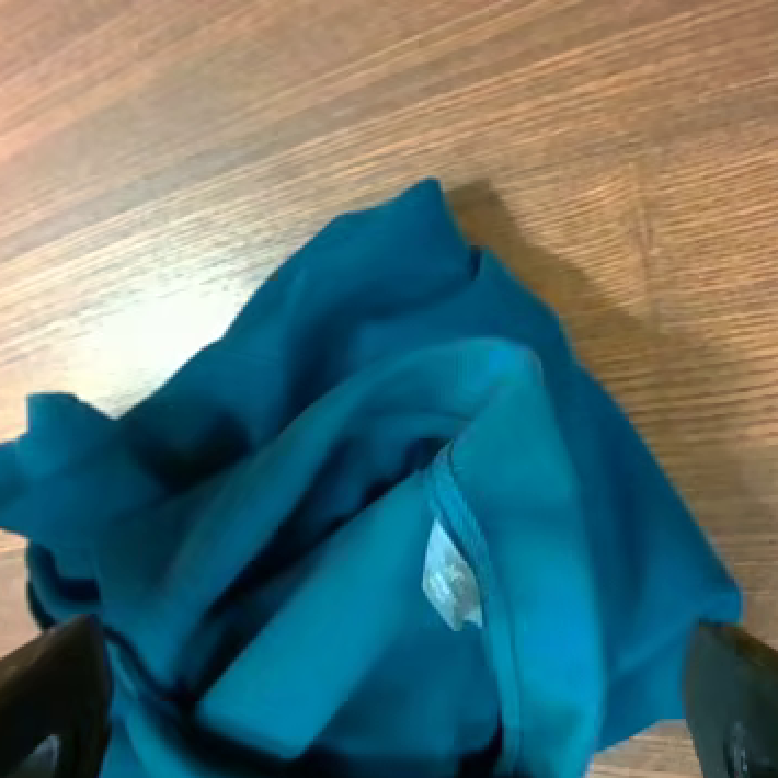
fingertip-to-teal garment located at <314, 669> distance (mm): 131
